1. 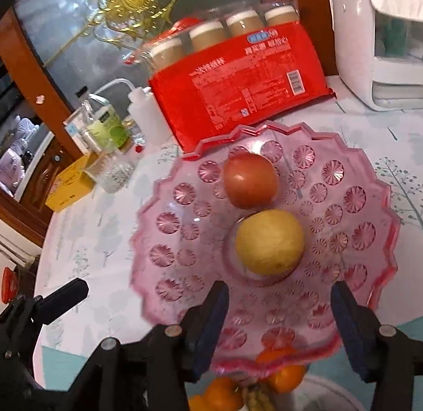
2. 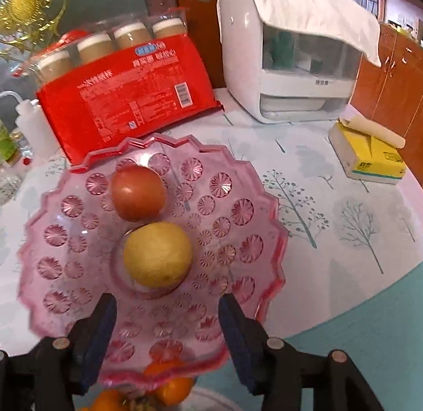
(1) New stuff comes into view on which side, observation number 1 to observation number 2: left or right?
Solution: Right.
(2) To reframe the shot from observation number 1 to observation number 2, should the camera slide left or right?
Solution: Right.
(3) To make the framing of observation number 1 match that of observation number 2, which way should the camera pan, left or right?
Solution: Right.
